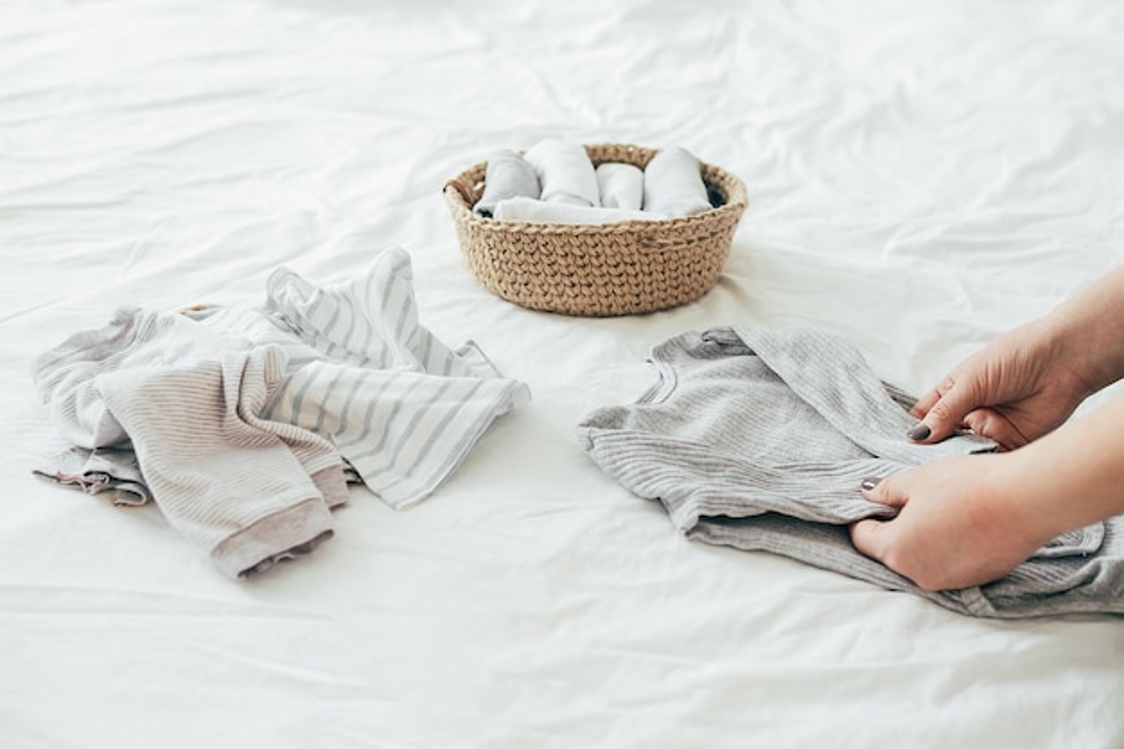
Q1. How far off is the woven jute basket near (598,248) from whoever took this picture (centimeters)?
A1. 138.3 cm.

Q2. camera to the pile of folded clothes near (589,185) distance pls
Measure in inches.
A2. 58.9 in.

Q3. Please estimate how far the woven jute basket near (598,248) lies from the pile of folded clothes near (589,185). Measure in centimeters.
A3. 12.8 cm.

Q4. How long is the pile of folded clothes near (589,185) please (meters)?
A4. 0.186 m.

